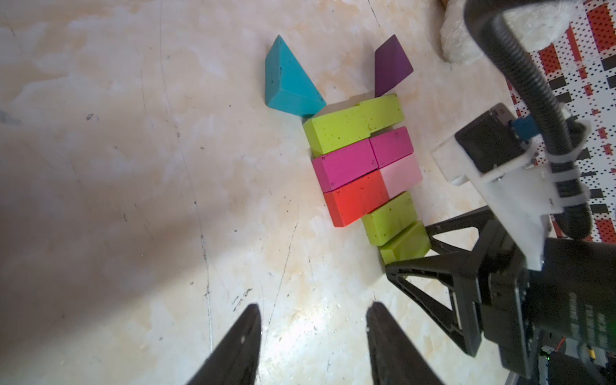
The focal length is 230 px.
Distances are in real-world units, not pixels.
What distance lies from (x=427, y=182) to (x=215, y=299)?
0.25m

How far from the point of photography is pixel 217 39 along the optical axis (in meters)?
0.17

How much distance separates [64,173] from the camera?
0.414 ft

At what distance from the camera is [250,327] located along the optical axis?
8.3 centimetres

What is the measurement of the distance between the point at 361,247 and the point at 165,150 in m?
0.17

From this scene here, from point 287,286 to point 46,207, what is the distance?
14.2 cm

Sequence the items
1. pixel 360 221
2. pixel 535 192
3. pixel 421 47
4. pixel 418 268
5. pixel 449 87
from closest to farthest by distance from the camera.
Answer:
1. pixel 535 192
2. pixel 418 268
3. pixel 360 221
4. pixel 421 47
5. pixel 449 87

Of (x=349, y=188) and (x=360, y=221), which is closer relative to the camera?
(x=349, y=188)

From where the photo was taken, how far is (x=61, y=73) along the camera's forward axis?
0.426ft

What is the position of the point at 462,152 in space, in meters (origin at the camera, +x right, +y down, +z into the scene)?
(0.100, -0.024, 0.149)

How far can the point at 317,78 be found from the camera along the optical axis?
0.713ft

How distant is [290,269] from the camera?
182 millimetres

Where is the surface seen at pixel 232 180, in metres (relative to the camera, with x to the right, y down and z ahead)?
(-0.053, -0.008, 0.168)

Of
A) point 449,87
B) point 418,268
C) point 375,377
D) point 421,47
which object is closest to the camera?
point 375,377

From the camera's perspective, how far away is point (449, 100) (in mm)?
330

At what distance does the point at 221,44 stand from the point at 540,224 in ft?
0.81

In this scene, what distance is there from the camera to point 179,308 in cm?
14.4

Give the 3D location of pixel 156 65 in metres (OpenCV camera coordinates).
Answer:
(-0.098, -0.077, 0.153)

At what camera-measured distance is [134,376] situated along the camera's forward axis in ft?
0.43

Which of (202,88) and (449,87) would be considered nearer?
(202,88)

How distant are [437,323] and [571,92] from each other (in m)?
0.54

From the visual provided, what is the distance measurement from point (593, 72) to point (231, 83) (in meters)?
0.62

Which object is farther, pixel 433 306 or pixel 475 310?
pixel 433 306
